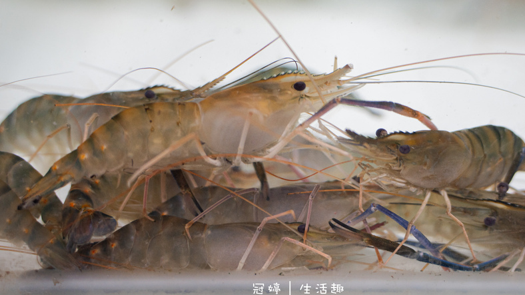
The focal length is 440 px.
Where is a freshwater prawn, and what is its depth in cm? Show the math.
Location: (192, 128)
Opposite edges: (23, 199), (358, 84)
Apparent size = sqrt((358 - 23)**2 + (199 - 84)**2) = 354 px
Physical size ~ 14.5 cm
Distance = focal length * physical size / apparent size = 440 * 14.5 / 354 = 18.0 cm
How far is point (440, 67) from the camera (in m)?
0.206
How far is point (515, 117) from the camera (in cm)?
21.5
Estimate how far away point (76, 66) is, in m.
0.206
